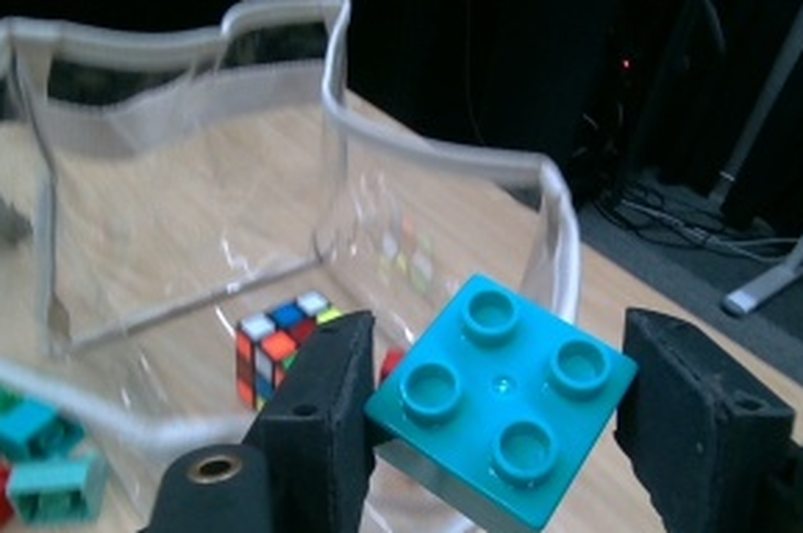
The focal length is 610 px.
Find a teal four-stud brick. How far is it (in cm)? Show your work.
Pixel: (501, 403)
Opposite edges: (436, 495), (554, 317)
Span in pixels = sqrt((554 - 436)**2 + (495 - 317)**2) = 214 px
Actual span ~ 3.2 cm
Depth = focal length * actual span / span in pixels = 610 * 3.2 / 214 = 9.1 cm
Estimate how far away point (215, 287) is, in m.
0.440
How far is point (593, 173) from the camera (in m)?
1.947
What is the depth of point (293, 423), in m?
0.069
